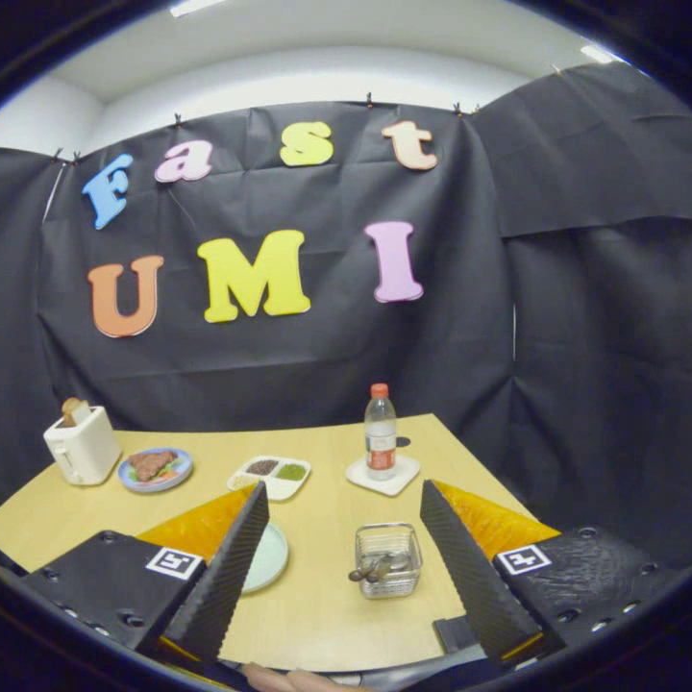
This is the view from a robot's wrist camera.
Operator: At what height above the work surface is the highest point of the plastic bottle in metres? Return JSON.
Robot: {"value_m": 0.218}
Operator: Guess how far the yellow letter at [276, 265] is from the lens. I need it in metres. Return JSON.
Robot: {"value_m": 0.930}
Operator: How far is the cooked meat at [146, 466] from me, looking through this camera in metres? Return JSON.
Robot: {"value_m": 0.562}
